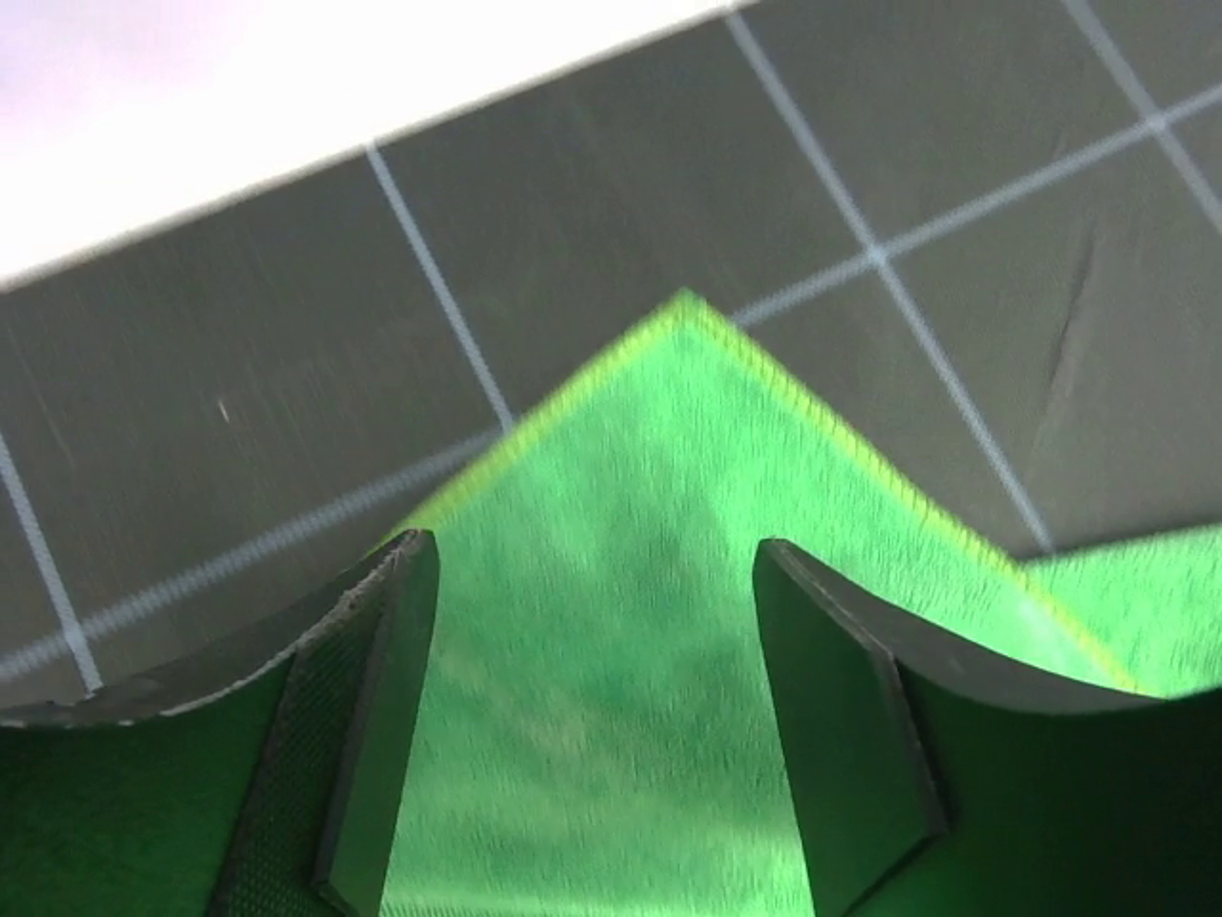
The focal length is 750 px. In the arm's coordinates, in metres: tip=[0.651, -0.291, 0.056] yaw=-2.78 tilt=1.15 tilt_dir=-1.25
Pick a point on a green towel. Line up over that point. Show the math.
Green towel: pixel (596, 772)
Spot straight below the gripper: (586, 572)
Gap right in the image ≈ 0.003 m
Gap up in the image ≈ -0.044 m
Image right, in the arm's axes = (cos(yaw), sin(yaw)) = (cos(-2.78), sin(-2.78)) = (-0.935, -0.354)
Image up, in the arm's axes = (-sin(yaw), cos(yaw)) = (0.354, -0.935)
Move = gap right × image right + gap up × image up = 0.003 × (-0.935, -0.354) + (-0.044) × (0.354, -0.935) = (-0.018, 0.040) m
Target = tip + move = (0.651, -0.291) + (-0.018, 0.040) = (0.633, -0.251) m
Length of the move = √((-0.018)² + 0.040²) = 0.044 m
Lined up before the move (within 0.02 m)? 0.044 ≥ 0.02, so no
